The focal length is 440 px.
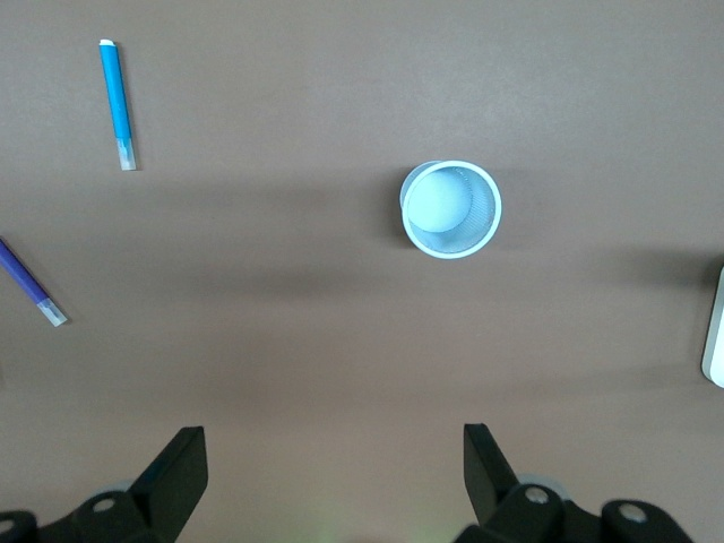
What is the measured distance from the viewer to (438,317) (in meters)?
0.530

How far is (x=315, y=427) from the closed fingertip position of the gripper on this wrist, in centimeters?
44.9

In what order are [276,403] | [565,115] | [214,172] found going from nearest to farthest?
[565,115] < [214,172] < [276,403]

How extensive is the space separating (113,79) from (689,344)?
0.722 meters

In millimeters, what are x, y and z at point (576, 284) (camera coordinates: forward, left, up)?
(510, -248, -13)

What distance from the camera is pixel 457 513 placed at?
61.4 centimetres

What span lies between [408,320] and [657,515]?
0.440 m

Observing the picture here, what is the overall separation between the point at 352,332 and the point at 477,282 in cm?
16.3

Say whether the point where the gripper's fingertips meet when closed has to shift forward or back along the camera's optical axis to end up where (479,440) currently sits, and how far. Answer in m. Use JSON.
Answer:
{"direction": "back", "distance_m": 0.030}

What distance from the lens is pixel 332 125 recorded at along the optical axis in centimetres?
47.2

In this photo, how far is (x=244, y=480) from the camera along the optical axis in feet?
2.023

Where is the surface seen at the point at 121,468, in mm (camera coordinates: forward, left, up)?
(622, 349, -281)

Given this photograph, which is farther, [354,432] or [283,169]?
[354,432]

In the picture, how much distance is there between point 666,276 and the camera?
0.501 m

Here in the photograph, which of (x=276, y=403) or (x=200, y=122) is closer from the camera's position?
(x=200, y=122)

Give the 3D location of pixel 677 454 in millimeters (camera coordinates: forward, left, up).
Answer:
(569, -410, -238)

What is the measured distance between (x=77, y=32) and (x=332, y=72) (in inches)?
10.71

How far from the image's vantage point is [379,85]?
1.503 feet

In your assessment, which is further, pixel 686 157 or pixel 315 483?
pixel 315 483

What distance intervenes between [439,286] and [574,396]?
229mm

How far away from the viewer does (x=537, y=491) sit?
104mm

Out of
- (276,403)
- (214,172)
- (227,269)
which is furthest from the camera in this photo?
(276,403)

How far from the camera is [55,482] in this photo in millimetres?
635

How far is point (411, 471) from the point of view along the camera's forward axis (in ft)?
1.961

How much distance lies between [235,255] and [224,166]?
103 mm

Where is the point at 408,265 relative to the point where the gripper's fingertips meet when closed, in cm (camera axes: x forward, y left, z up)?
(34.9, -6.3, 6.9)

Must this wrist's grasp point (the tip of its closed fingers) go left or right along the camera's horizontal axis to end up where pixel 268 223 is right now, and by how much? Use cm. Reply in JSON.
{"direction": "left", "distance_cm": 10.0}
